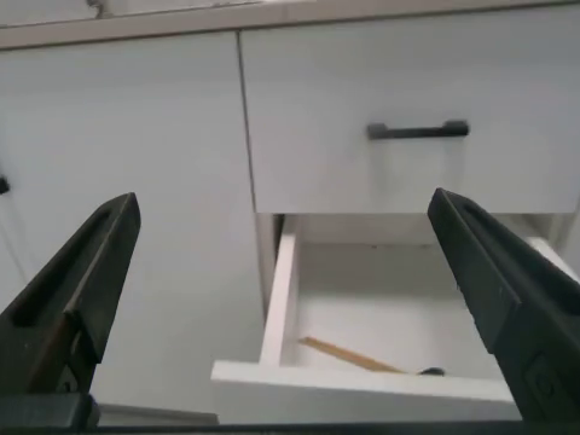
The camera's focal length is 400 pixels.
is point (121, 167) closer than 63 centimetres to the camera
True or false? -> true
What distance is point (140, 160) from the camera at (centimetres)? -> It's 48.1 centimetres away.
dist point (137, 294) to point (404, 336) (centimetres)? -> I'd say 39.4 centimetres.
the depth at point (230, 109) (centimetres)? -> Roughly 44.9 centimetres.
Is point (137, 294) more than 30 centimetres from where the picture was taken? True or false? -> true
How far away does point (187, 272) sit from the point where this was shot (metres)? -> Estimated at 0.560 metres.
